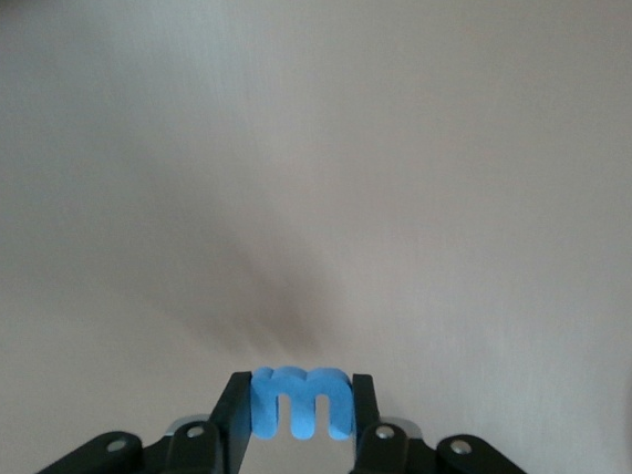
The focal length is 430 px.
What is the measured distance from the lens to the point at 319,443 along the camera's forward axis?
0.196 metres

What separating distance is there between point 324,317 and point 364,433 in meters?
0.080

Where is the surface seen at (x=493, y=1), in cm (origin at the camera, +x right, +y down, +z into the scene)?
(7.8, -10.3, 18.8)

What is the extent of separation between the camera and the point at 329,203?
7.53 inches

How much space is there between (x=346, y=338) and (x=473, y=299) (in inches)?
2.39

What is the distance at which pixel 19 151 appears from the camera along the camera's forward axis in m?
0.188

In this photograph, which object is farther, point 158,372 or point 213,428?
point 158,372

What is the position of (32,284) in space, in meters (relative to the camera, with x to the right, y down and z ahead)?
(-0.125, 0.021, 0.191)

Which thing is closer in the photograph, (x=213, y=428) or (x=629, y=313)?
(x=213, y=428)

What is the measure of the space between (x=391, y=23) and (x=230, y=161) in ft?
0.302

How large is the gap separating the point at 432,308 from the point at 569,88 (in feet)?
0.383

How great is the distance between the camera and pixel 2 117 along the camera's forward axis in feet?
0.614

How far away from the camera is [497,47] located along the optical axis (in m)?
0.189

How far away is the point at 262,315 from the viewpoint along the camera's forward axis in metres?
0.193

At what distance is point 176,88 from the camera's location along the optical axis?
18.8cm

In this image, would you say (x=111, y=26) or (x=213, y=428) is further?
(x=111, y=26)

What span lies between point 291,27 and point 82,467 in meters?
0.175

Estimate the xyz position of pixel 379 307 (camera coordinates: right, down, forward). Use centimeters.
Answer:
(2.9, 3.2, 19.4)

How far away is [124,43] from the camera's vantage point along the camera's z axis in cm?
18.7

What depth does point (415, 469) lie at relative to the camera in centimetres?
10.5

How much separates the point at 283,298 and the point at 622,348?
0.162 m
